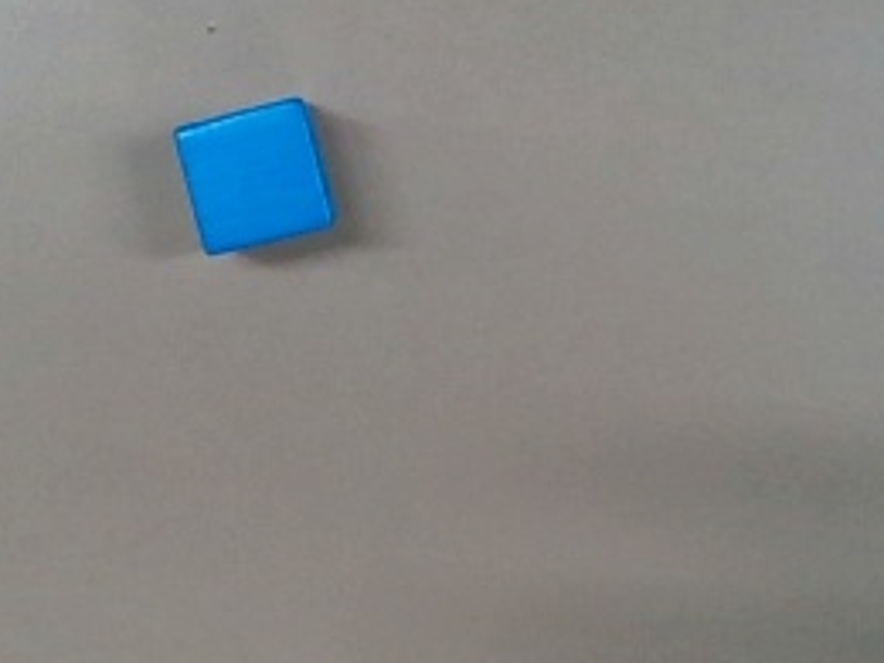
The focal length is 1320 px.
Input: Determine whether the blue block near (x=256, y=185) is narrower than 3.9 cm. Answer yes or no.
Output: No.
